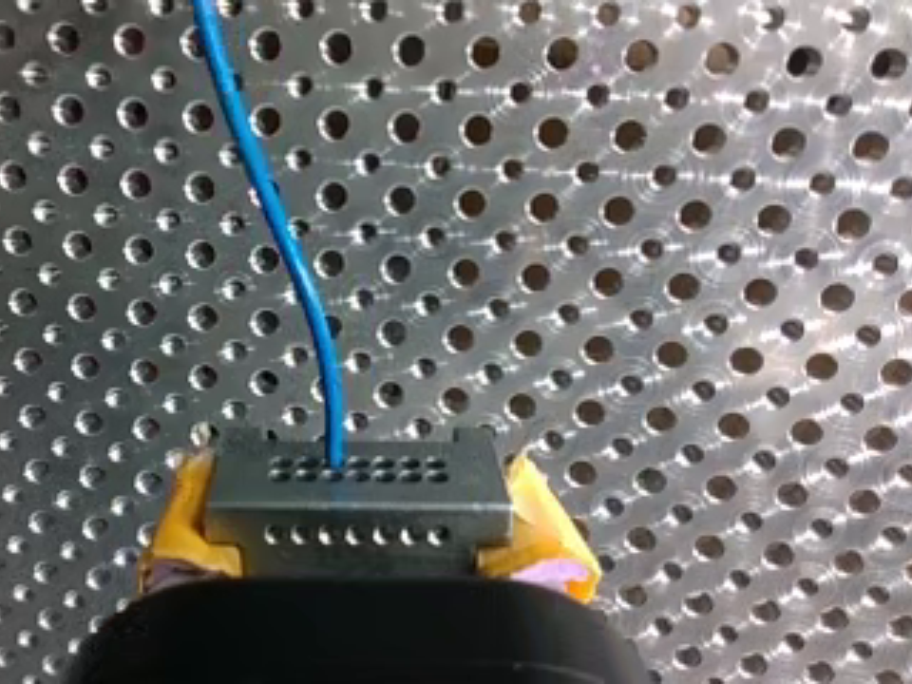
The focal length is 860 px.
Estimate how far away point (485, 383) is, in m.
0.260
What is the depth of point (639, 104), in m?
0.228
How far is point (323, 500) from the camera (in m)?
0.117
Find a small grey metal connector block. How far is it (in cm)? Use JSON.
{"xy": [394, 517], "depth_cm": 11.6}
